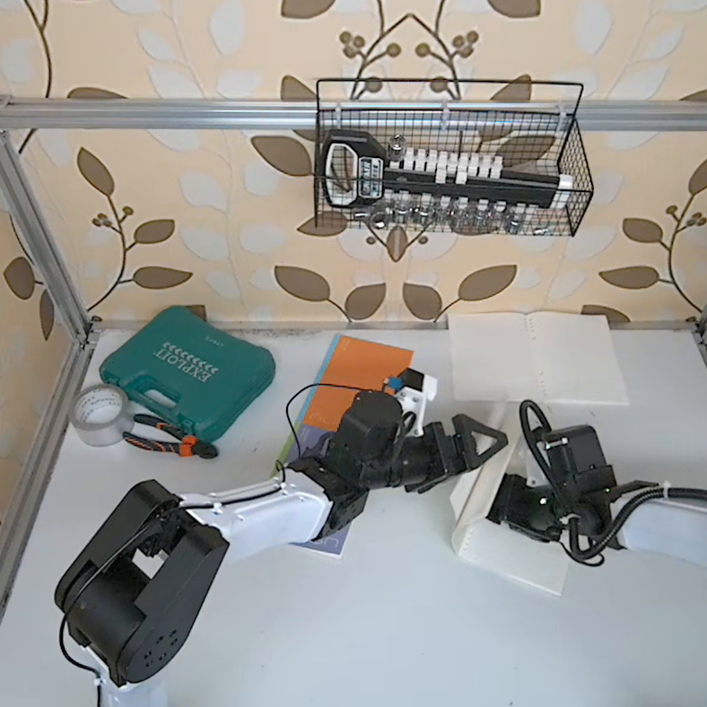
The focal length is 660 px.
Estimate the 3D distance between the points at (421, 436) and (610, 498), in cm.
22.1
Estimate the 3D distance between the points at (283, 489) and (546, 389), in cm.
65.1
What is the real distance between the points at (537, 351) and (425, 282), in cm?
23.9
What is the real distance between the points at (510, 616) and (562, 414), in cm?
36.4
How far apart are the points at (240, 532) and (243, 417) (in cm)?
56.3
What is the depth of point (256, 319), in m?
1.263
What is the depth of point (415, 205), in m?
0.899
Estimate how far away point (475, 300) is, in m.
1.226
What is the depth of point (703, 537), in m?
0.566
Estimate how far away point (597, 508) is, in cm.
70.7
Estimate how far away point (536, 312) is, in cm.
124.0
